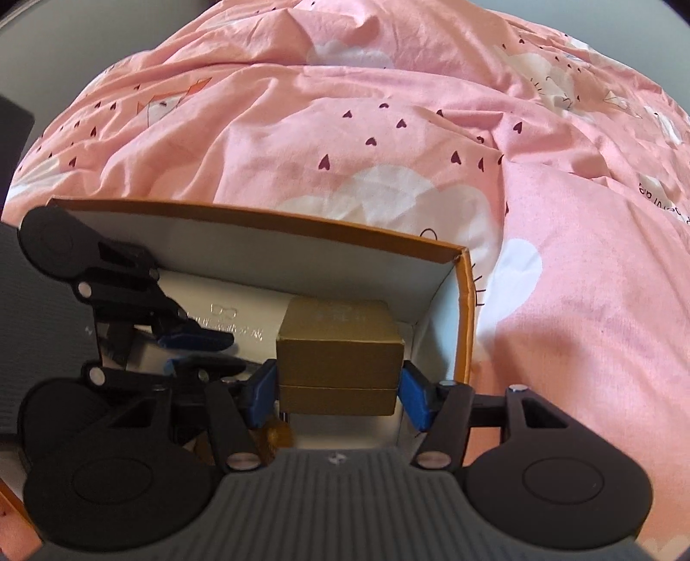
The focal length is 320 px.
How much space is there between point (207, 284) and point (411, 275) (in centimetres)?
14.5

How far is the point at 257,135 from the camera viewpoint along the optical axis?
0.261 m

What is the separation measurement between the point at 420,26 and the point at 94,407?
47.2 centimetres

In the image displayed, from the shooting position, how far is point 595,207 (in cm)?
17.3

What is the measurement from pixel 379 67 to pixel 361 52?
33 mm

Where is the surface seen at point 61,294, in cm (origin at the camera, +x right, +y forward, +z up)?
(-10.8, 9.3, 0.0)

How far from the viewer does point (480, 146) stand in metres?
0.256

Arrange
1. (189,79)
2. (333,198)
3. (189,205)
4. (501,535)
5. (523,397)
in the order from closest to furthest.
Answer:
(501,535)
(523,397)
(189,205)
(333,198)
(189,79)

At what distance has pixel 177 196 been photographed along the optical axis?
0.836 feet

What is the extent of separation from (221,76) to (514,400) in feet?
1.480

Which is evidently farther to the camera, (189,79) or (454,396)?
(189,79)

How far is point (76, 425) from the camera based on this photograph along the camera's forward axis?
0.074 meters

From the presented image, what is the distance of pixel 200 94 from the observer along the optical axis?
291 millimetres

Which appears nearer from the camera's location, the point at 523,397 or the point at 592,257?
the point at 523,397

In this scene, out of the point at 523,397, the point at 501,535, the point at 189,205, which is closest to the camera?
the point at 501,535

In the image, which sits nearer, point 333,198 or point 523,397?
point 523,397

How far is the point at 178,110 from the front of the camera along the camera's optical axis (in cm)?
27.6

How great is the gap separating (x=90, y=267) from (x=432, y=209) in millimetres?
224

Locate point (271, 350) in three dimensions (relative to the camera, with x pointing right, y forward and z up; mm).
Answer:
(-44, 205, -36)

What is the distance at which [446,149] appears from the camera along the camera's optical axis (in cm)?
24.1

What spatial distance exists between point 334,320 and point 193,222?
0.093 metres

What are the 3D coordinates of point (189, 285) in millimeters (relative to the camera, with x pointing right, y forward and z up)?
(-109, 221, 7)

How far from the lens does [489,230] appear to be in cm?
24.0
